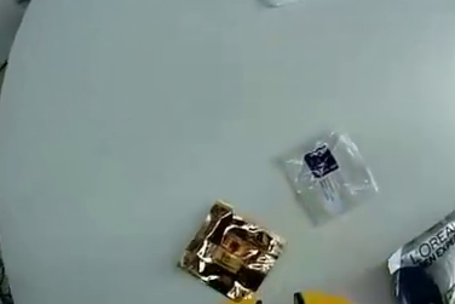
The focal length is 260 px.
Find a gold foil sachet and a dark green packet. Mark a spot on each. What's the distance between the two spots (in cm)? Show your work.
Gold foil sachet: pixel (232, 251), depth ≈ 18.8 cm
Dark green packet: pixel (445, 292), depth ≈ 17.1 cm
Offset across the image ≈ 19.4 cm
Depth offset = 18.8 − 17.1 = 1.7 cm
Distance = √(offset across the image² + depth offset²) = √(19.4² + 1.7²) = 19.5 cm
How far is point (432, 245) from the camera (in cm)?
18.3
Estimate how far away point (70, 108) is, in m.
0.223
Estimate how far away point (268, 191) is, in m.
0.199
